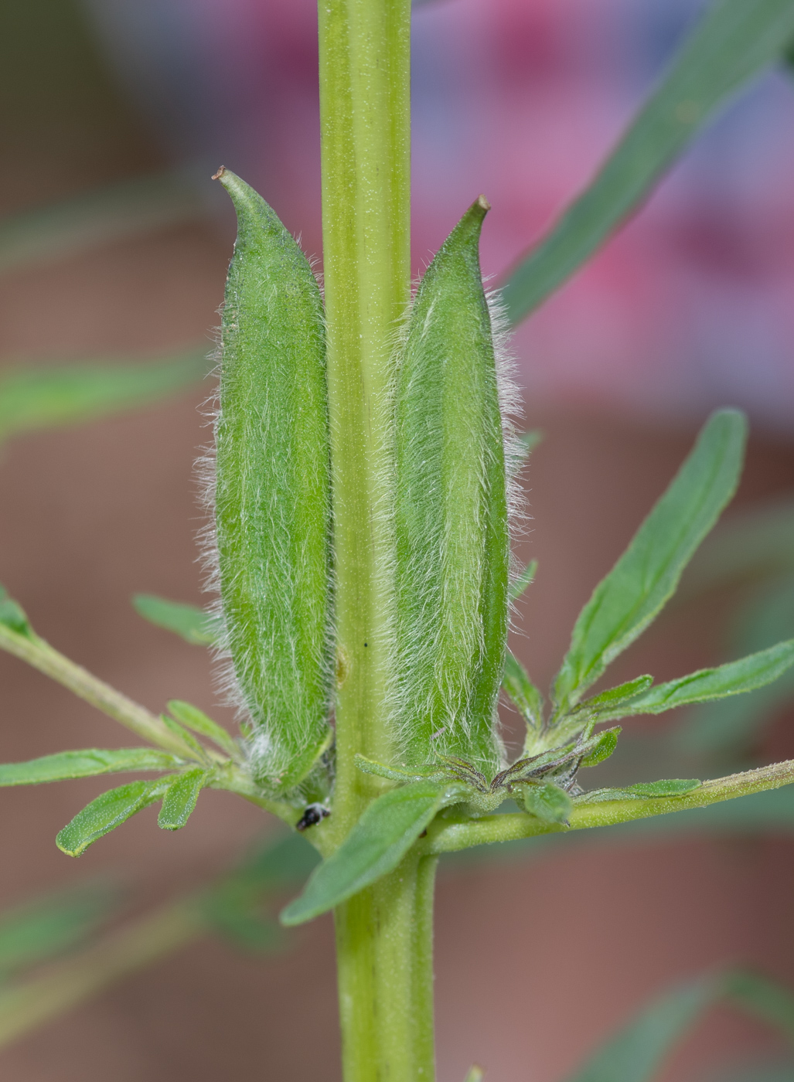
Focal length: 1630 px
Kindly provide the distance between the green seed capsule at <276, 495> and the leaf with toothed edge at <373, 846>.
~0.6 in
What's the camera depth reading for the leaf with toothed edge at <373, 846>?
~2.5 in
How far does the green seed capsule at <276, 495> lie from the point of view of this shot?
~2.8 in
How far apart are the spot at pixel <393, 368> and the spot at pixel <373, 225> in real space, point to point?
~0.2 in
